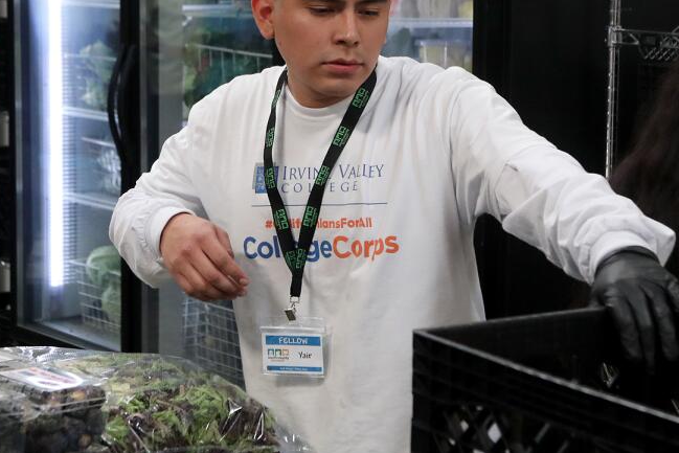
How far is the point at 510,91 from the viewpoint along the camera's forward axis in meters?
3.09

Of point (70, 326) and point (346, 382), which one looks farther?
point (70, 326)

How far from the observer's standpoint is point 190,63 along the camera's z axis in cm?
430

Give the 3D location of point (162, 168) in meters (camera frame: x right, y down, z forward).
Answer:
(-0.32, -0.10, 2.50)

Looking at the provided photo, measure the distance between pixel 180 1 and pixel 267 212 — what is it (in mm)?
2063

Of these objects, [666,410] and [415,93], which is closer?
[666,410]

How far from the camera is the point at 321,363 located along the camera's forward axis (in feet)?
7.42

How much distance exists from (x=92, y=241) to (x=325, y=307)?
9.01 ft

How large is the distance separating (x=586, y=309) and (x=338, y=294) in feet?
2.99

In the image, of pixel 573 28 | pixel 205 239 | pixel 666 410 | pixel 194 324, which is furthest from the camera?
pixel 194 324

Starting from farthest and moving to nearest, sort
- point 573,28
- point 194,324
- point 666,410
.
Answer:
point 194,324
point 573,28
point 666,410

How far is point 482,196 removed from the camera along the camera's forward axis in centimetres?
222

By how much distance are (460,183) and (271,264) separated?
1.15 feet

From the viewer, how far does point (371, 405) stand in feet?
7.41

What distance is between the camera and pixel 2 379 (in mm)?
1874

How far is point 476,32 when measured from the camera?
3.11 metres

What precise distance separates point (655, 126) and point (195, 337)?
225 centimetres

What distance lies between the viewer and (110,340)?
4757 millimetres

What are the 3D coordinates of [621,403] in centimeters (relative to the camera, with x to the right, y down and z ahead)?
(22, 14, 106)

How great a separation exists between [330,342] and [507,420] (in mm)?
1107

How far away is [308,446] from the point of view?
7.46 ft

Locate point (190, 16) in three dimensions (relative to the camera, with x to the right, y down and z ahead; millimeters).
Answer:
(-456, -647, 4256)

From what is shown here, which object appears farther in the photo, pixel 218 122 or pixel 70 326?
pixel 70 326
